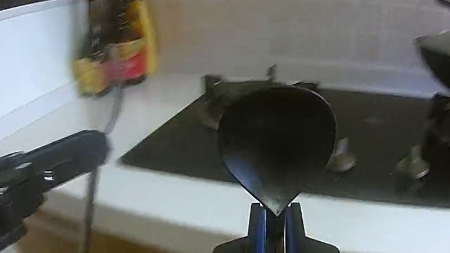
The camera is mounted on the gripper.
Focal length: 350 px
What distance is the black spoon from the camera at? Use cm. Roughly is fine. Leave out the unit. 12
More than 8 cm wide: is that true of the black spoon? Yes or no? no
